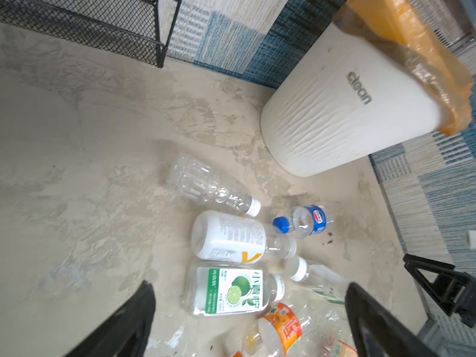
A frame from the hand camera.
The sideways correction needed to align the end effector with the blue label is 13.7 centimetres right.
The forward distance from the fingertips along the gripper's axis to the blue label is 27.3 centimetres.
